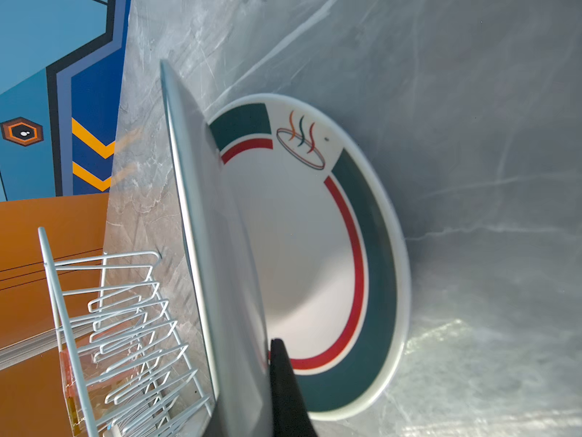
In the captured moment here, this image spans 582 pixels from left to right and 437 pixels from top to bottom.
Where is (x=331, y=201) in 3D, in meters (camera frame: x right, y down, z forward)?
(0.019, -0.008, 0.125)

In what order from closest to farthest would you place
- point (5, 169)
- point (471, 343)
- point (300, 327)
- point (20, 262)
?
point (471, 343)
point (300, 327)
point (5, 169)
point (20, 262)

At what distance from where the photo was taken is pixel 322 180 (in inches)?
4.96

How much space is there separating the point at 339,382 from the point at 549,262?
0.098 meters

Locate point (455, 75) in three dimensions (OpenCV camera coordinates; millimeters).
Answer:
(62, -51, 99)

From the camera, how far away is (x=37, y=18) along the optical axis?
0.797ft

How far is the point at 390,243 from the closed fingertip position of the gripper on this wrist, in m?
0.063

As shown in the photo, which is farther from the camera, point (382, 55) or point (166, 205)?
point (166, 205)

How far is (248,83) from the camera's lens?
0.544 ft

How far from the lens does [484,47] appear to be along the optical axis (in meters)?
0.093

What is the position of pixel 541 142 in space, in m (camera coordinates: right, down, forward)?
(0.081, -0.024, 0.089)

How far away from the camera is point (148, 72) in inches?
10.19

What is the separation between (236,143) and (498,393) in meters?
0.169

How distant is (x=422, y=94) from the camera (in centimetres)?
10.7

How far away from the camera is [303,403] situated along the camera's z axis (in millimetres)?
67

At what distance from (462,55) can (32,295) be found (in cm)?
88.5

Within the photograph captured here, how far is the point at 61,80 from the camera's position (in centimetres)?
29.5

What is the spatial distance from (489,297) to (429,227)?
0.032 meters

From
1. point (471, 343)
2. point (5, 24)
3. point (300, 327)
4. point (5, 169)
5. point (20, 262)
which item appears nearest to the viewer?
point (471, 343)

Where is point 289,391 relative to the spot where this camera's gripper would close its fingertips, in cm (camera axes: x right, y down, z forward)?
(1.1, -0.3, -2.6)

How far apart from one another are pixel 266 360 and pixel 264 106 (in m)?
0.111

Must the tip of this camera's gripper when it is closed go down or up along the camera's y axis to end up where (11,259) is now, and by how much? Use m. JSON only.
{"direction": "down", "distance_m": 0.032}

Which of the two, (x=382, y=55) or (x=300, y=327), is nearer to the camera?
(x=382, y=55)

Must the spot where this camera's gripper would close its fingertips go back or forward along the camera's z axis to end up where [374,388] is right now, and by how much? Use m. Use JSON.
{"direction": "forward", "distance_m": 0.019}

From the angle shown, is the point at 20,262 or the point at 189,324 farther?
the point at 20,262

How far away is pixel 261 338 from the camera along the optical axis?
8.7cm

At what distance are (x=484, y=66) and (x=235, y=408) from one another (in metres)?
0.130
